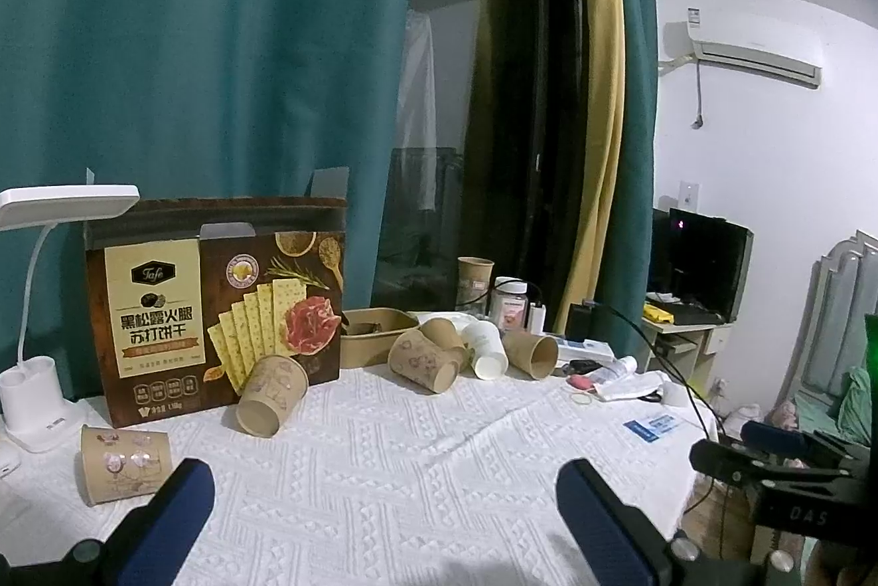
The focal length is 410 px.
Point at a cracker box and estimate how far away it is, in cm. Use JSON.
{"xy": [218, 303], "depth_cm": 45.4}
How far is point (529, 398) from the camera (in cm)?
58.2
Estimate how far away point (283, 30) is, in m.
0.468
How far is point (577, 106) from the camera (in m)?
1.036
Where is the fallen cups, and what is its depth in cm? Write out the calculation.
Position in the image: (271, 396)
Edges: (245, 384), (295, 409)
Size in pixels = √((295 - 245)² + (409 - 384)²) = 56 px
Actual size ≈ 6.4 cm
Depth = focal length × actual size / size in pixels = 410 × 6.4 / 56 = 46.9 cm
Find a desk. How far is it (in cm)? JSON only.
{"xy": [388, 556], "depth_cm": 30.6}
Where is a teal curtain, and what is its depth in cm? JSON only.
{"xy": [157, 58], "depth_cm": 37.5}
